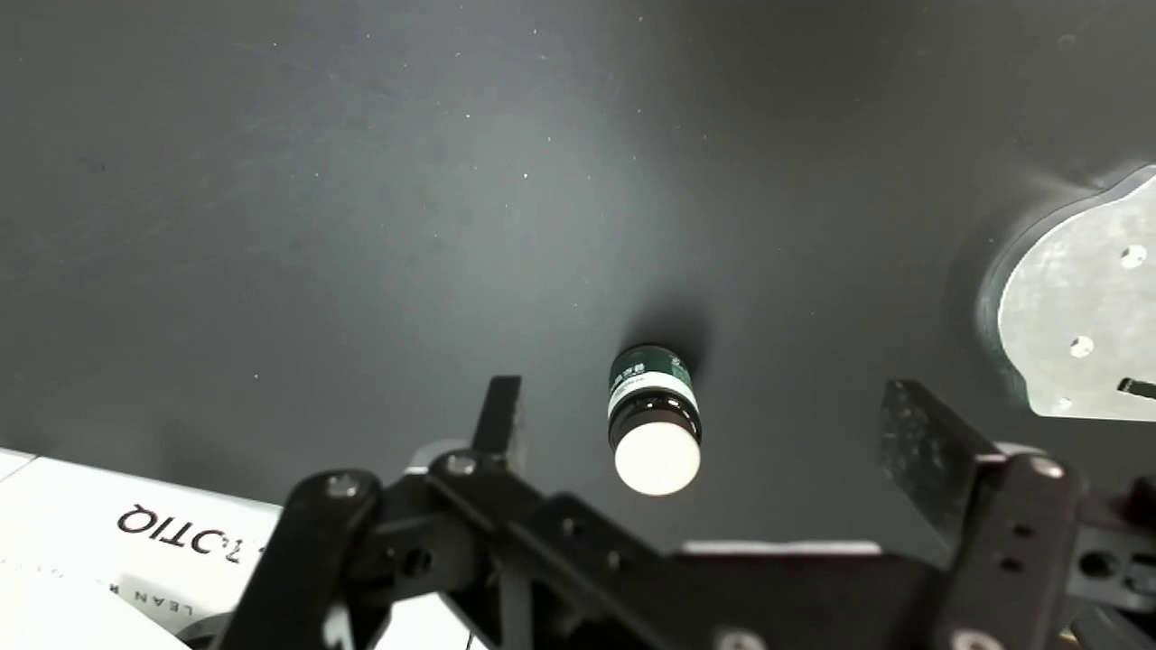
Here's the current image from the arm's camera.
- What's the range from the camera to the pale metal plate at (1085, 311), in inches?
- Looks like 18.8 in.
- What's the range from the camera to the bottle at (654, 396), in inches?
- Looks like 17.4 in.
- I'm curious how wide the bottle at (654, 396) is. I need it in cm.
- 6.1 cm, roughly.
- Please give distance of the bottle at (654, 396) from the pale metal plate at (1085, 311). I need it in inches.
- Close to 12.6 in.
